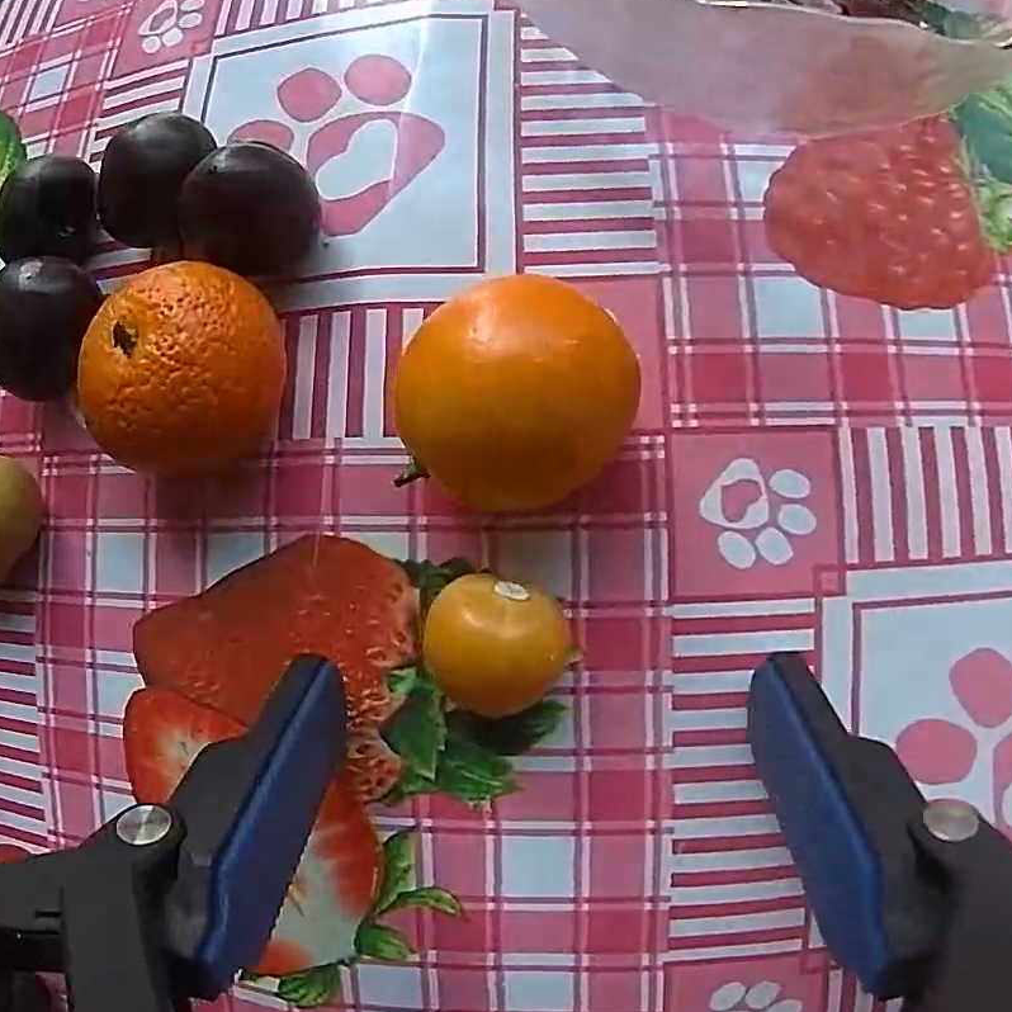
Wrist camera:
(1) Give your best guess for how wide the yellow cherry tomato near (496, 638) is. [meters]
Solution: 0.022 meters.
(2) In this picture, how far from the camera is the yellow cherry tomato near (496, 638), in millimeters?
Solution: 110 millimeters.
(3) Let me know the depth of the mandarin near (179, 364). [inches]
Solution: 4.3 inches.
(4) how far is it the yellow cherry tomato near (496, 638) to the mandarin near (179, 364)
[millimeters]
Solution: 64 millimeters.
